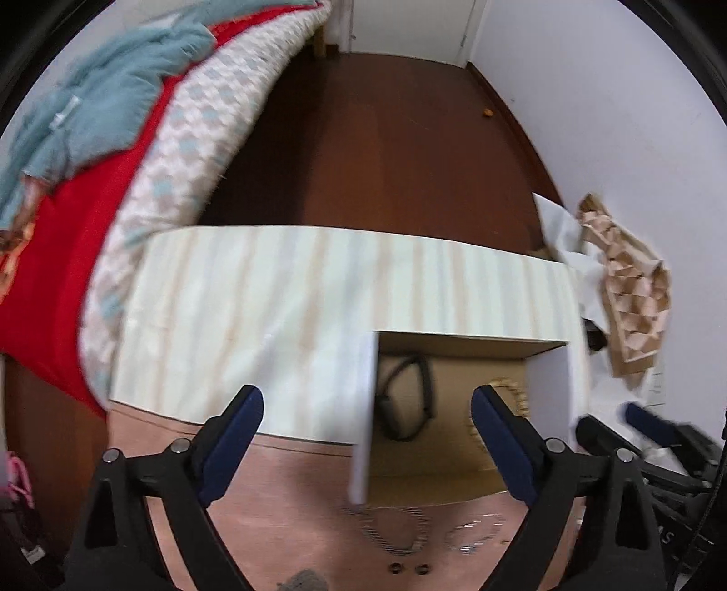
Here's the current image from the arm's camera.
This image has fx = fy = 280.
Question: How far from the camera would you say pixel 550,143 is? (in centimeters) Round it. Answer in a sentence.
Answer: The estimated depth of pixel 550,143 from the camera is 87 cm.

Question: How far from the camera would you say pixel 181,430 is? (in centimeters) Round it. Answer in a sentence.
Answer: The estimated depth of pixel 181,430 from the camera is 20 cm.

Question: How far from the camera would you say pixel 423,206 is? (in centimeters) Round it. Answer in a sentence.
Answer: The estimated depth of pixel 423,206 from the camera is 88 cm.

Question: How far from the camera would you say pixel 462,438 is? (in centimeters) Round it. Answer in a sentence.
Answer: The estimated depth of pixel 462,438 from the camera is 23 cm.

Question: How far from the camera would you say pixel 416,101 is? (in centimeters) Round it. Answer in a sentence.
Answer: The estimated depth of pixel 416,101 from the camera is 113 cm.

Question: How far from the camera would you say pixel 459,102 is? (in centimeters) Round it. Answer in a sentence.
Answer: The estimated depth of pixel 459,102 from the camera is 118 cm.

